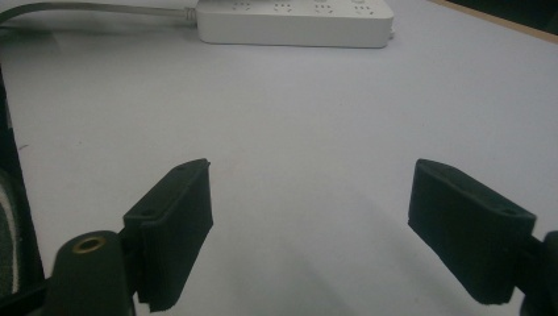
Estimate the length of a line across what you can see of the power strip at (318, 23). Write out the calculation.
True span ≈ 19.1 cm
Opposite edges: (198, 23), (391, 23)
Span in the image = 391 − 198 = 193 px
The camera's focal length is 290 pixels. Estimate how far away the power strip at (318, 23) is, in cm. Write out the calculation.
Depth = focal length × true span / span in the image = 290 × 19.1 / 193 = 28.7 cm
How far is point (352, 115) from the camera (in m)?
0.219
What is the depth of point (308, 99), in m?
0.231
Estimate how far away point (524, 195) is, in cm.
16.9
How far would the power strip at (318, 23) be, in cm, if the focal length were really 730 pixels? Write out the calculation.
Depth = focal length × true span / span in the image = 730 × 19.1 / 193 = 72.2 cm
